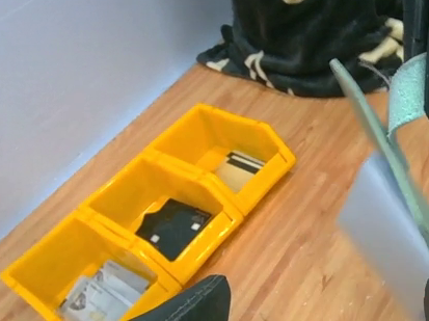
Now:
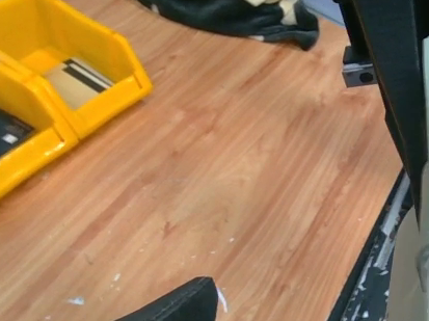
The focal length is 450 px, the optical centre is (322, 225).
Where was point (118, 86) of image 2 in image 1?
[269, 165]
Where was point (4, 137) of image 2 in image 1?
[192, 226]
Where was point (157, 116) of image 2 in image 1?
[304, 183]
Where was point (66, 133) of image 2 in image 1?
[234, 213]
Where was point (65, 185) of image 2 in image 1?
[239, 256]
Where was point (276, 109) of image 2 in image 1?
[409, 151]
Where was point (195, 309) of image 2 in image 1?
on the gripper
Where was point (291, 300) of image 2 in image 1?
out of view
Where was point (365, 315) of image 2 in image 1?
out of view
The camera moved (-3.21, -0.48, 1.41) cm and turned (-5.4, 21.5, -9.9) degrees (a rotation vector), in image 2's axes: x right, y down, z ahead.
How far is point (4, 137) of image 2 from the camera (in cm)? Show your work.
In image 1: (192, 226)
Lens distortion: too large to triangulate
Depth by eye ≈ 49.1 cm
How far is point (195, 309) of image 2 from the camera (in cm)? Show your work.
In image 1: it moves with the camera, so can't triangulate
Depth by eye ≈ 12.4 cm
